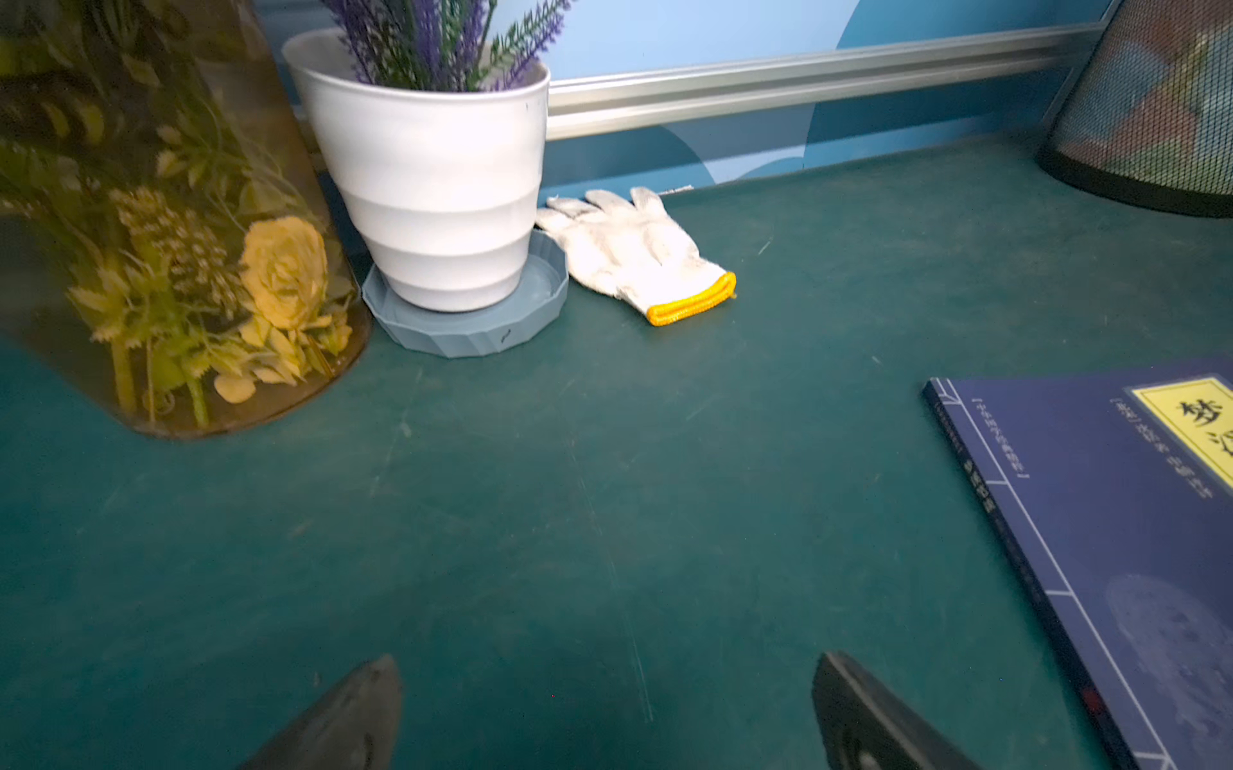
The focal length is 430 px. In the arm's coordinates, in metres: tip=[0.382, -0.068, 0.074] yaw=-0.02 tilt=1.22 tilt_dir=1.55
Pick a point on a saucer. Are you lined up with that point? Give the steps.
Saucer: at (465, 334)
Going straight down, the gripper lands at: (612, 708)
Offset right in the image ≈ -0.078 m
Offset up in the image ≈ 0.158 m
Image right, in the arm's axes = (cos(yaw), sin(yaw)) = (cos(-0.02), sin(-0.02)) = (1.000, -0.020)
Image up, in the arm's axes = (-sin(yaw), cos(yaw)) = (0.020, 1.000)
Move = offset right × image right + offset up × image up = -0.078 × (1.000, -0.020) + 0.158 × (0.020, 1.000) = (-0.075, 0.160) m
New position = tip + move = (0.382, -0.068) + (-0.075, 0.160) = (0.307, 0.092) m
Distance to move = √((-0.075)² + 0.160²) = 0.177 m
Lined up (within 0.02 m)? 0.177 ≥ 0.02, so no
